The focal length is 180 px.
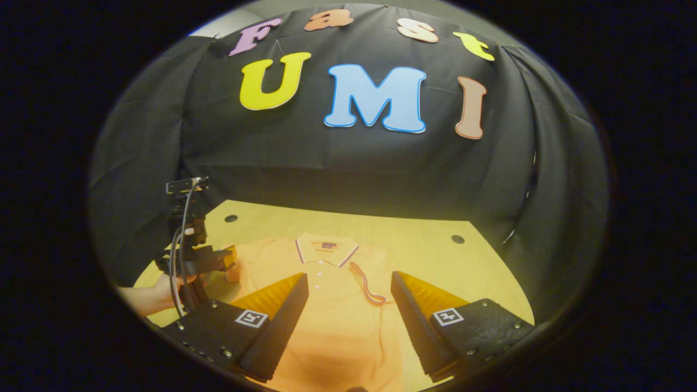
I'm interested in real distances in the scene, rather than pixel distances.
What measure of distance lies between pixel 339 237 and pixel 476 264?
459mm

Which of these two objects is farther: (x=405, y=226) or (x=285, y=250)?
(x=405, y=226)

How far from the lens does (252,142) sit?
1.942 feet

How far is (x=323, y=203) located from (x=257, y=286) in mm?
440

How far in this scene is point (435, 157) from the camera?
577 mm

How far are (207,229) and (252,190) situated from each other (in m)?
0.282

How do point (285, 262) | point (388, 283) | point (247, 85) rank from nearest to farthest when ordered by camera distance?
point (388, 283), point (285, 262), point (247, 85)

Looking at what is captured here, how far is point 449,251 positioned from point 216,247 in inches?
28.69

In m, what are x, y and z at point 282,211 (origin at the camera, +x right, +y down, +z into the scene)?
(-0.262, 0.050, 0.656)

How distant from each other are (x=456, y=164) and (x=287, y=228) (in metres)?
0.682

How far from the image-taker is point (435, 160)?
22.95 inches

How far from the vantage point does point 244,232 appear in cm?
49.4

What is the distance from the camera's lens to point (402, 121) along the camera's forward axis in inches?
21.16

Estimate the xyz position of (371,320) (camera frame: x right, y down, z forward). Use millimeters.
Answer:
(43, 270, 265)

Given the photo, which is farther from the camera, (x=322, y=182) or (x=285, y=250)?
(x=322, y=182)

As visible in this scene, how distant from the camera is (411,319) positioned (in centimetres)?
8.1

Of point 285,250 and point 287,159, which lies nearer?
point 285,250

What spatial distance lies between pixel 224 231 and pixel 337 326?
489mm

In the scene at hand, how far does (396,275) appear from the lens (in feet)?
0.447

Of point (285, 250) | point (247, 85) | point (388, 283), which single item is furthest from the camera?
point (247, 85)

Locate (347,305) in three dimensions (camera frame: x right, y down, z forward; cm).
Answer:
(-0.3, 24.7, 30.1)

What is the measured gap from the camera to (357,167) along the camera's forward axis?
24.25 inches

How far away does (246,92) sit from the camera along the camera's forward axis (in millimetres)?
499
